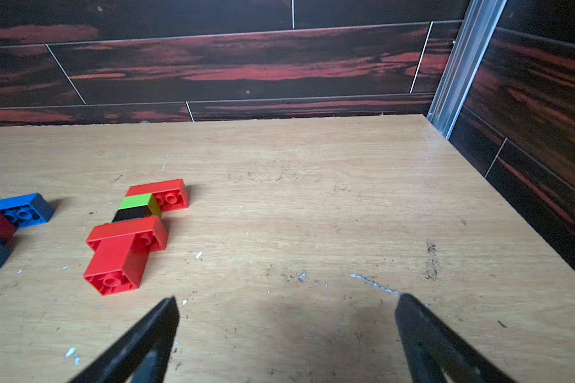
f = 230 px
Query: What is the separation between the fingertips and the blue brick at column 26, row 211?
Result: I estimate 0.35 m.
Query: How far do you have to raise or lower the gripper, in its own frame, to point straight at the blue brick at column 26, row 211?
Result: The gripper should go 0.06 m down.
